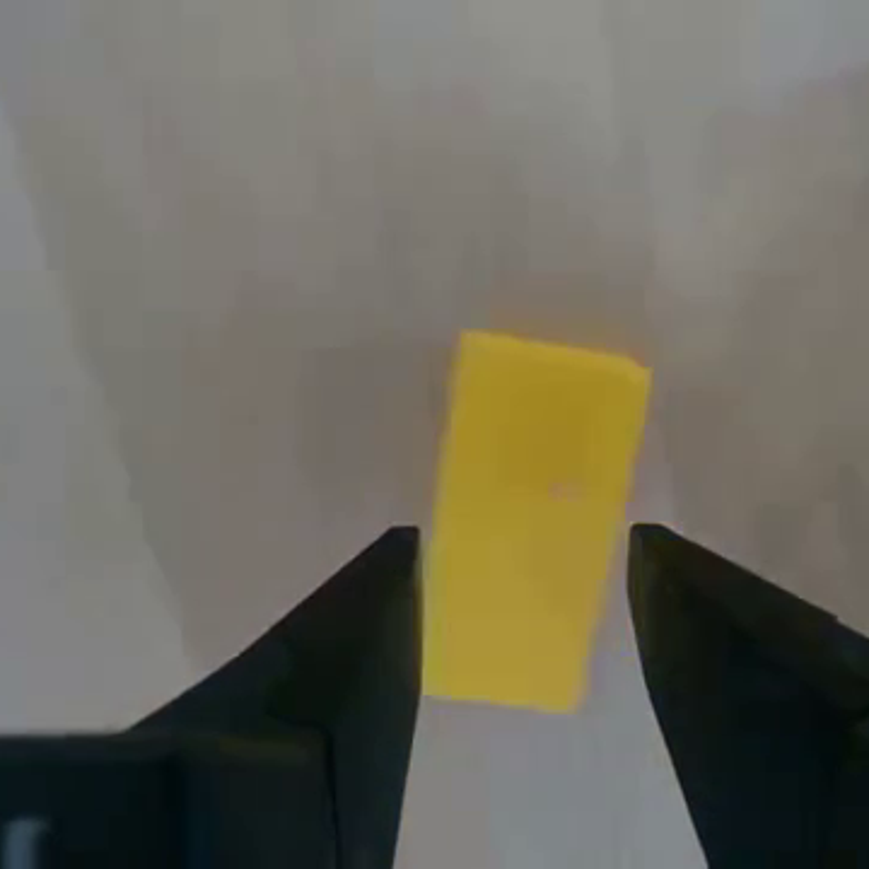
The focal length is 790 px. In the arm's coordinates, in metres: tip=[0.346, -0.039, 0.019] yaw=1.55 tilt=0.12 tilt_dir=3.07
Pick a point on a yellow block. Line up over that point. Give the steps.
Yellow block: pixel (539, 442)
Spot straight below the gripper: (517, 543)
Error right in the image: about 0.003 m
Error up in the image: about 0.016 m
Image right, in the arm's axes = (cos(yaw), sin(yaw)) = (cos(1.55), sin(1.55)) = (0.021, 1.000)
Image up, in the arm's axes = (-sin(yaw), cos(yaw)) = (-1.000, 0.021)
Move = error right * image right + error up * image up = 0.003 * (0.021, 1.000) + 0.016 * (-1.000, 0.021) = (-0.016, 0.003) m
Goal = tip + move = (0.346, -0.039) + (-0.016, 0.003) = (0.330, -0.036) m
Distance to move = sqrt((-0.016)^2 + 0.003^2) = 0.016 m
Lined up already (within 0.02 m)? 0.016 < 0.02, so yes
